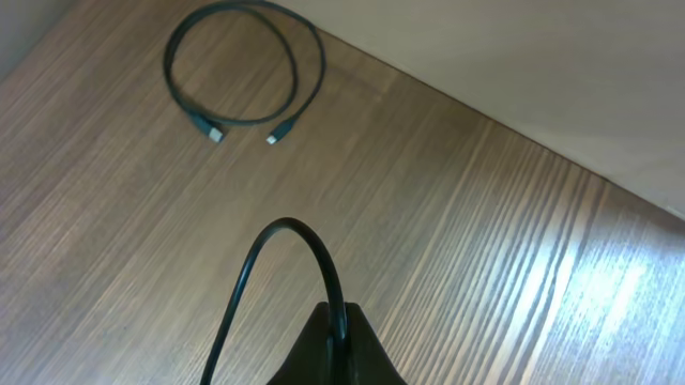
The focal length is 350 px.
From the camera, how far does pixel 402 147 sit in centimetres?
38.6

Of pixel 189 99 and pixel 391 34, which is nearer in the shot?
pixel 391 34

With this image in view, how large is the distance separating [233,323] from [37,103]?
1.095 feet

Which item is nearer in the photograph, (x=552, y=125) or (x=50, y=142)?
(x=552, y=125)

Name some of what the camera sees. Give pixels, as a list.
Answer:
- separate coiled black cable (167, 65)

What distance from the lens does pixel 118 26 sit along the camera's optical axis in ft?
1.353

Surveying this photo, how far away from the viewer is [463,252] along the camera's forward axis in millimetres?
360

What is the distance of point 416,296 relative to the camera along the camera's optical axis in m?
0.350

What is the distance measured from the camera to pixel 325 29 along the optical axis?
41.2 centimetres

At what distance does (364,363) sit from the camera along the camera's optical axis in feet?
0.201

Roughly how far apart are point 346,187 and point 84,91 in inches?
12.58

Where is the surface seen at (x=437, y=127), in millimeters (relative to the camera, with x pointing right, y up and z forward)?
(111, 72, 392)

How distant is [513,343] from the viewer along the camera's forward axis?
0.341m

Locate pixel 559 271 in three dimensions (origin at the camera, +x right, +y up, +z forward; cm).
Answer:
(22.9, -8.3, 35.8)

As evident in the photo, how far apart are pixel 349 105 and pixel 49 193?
0.337 m

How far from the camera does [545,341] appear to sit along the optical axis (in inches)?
13.48

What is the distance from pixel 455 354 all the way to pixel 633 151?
0.254 m

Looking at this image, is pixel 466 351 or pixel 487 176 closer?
pixel 466 351
